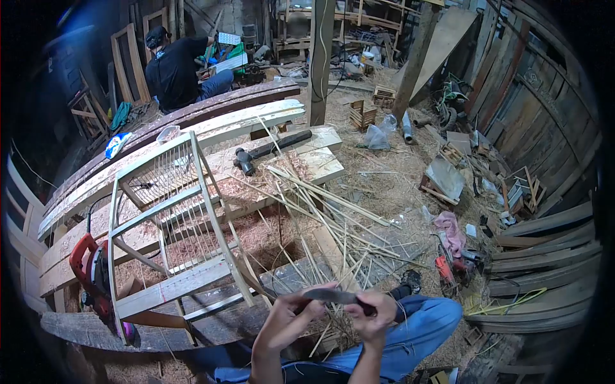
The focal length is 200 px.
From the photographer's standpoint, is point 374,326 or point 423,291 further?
point 423,291

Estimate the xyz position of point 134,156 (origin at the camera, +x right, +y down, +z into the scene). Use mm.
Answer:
(-767, -168, 597)

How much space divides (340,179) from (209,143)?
833 mm

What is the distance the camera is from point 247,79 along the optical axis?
78.86 inches

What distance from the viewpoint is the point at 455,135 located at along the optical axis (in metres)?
1.707

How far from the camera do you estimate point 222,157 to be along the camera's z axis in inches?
23.27

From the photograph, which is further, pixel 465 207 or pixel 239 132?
pixel 465 207

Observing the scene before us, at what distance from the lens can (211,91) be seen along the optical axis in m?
1.339

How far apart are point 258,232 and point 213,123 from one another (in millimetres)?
540

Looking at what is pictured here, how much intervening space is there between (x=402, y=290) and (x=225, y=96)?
50.96 inches

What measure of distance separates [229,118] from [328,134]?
0.411 metres

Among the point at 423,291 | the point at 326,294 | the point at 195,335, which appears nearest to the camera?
the point at 326,294

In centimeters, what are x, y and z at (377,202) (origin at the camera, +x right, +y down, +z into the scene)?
(43.3, 4.8, 118.1)

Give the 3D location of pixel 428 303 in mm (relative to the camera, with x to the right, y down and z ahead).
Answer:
(398, 361, 486)

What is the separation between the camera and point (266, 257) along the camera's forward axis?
83.5cm

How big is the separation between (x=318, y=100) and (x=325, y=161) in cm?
70.6

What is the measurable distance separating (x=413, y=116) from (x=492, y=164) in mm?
1261

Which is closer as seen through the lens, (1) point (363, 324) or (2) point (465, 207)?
(1) point (363, 324)

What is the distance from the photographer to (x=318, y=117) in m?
1.278

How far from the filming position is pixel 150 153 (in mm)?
311

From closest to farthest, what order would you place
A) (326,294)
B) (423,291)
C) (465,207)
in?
(326,294) < (423,291) < (465,207)

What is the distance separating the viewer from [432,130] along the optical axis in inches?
72.71

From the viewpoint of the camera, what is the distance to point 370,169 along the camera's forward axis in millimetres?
1369
